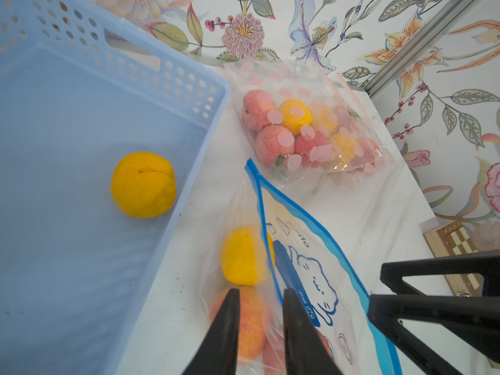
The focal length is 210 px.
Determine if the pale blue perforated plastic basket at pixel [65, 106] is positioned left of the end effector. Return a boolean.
True
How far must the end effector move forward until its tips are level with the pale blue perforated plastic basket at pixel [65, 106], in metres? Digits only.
0.21
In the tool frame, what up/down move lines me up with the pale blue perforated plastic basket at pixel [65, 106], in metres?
up 0.05
